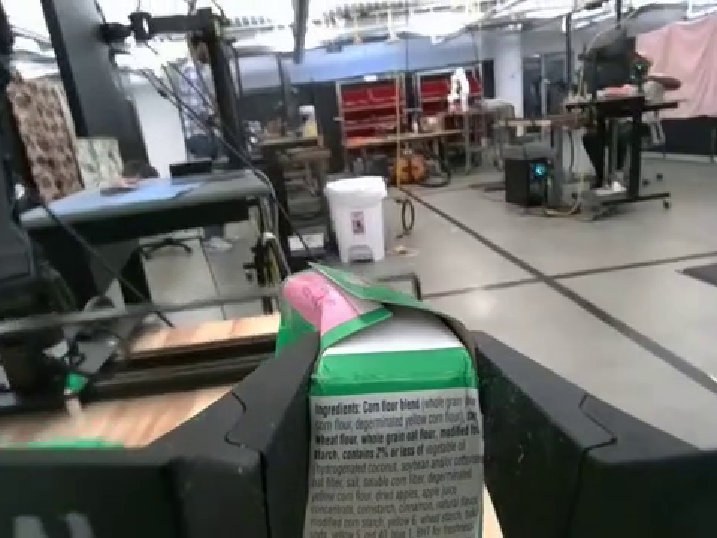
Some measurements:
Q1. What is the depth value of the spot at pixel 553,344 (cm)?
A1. 216.5 cm

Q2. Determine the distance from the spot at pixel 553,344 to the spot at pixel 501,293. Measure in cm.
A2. 63.9 cm

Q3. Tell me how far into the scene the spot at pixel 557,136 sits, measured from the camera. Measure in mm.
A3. 4456 mm

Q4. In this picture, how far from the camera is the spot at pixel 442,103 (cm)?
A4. 532.9 cm

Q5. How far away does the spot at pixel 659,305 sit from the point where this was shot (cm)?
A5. 239.7 cm

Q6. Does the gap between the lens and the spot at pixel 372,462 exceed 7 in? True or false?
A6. False

